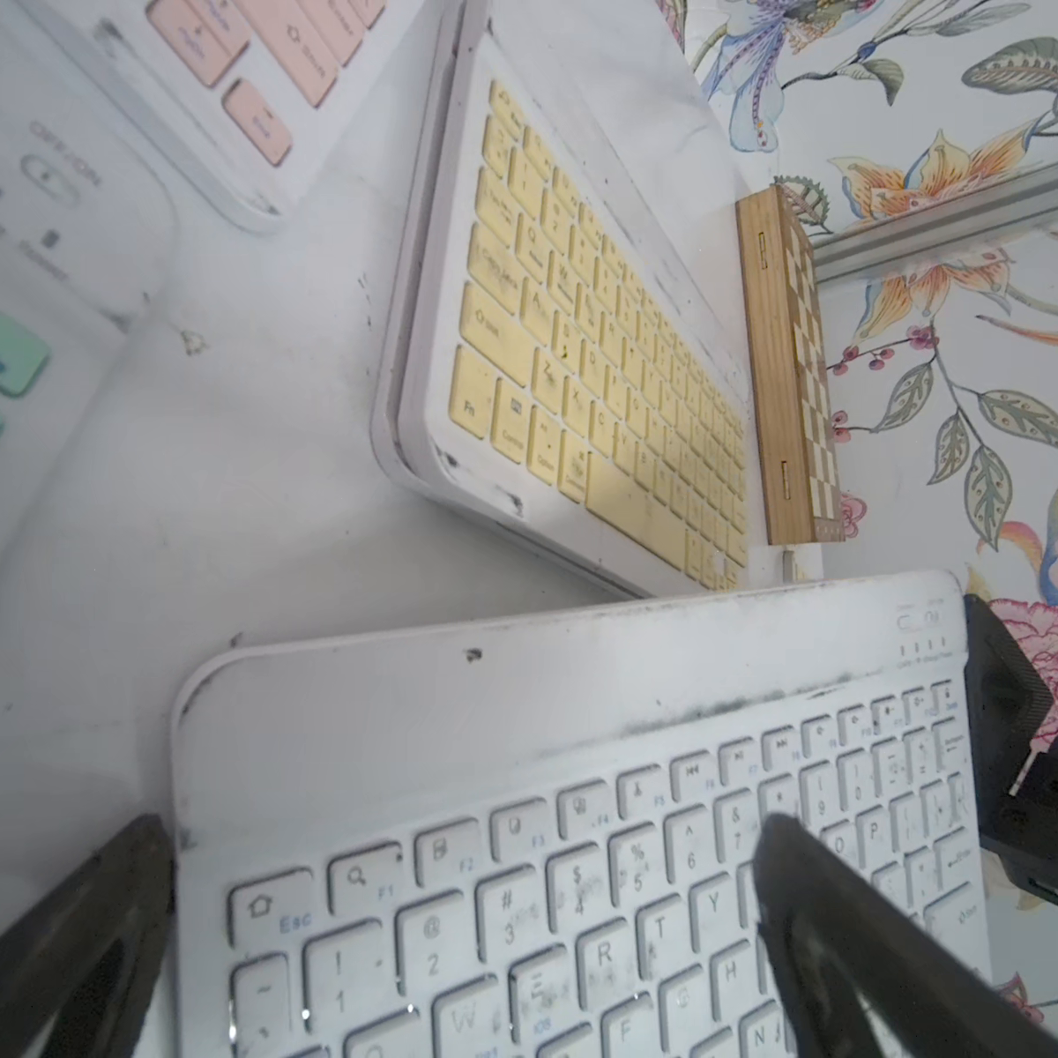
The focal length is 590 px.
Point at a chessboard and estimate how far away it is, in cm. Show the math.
Location: (784, 310)
Edge pixels: (769, 188), (806, 543)
Size in pixels = sqrt((806 - 769)^2 + (543 - 188)^2) = 357 px
True size ≈ 23.9 cm
Distance from the camera = focal length * true size / size in pixels = 590 * 23.9 / 357 = 39.5 cm
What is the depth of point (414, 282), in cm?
14.9
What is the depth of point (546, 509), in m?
0.162
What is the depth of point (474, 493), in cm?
13.8
